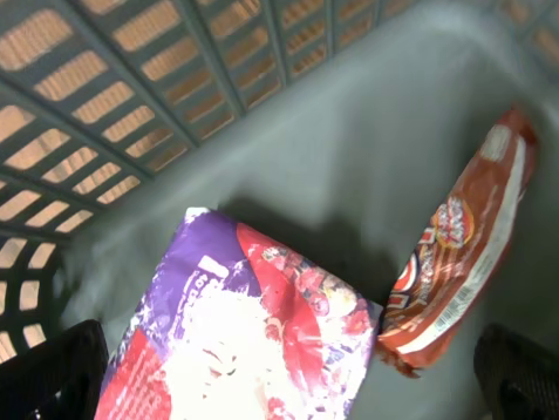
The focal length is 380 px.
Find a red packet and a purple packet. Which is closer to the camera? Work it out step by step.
Red packet: at (463, 273), depth ≈ 21.8 cm
Purple packet: at (239, 332), depth ≈ 18.4 cm
Compare the depths: 18.4 < 21.8
Closer: purple packet
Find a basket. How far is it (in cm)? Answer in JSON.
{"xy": [144, 126], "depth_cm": 20.1}
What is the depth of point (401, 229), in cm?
24.8
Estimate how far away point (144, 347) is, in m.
0.189
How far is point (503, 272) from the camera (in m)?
0.240
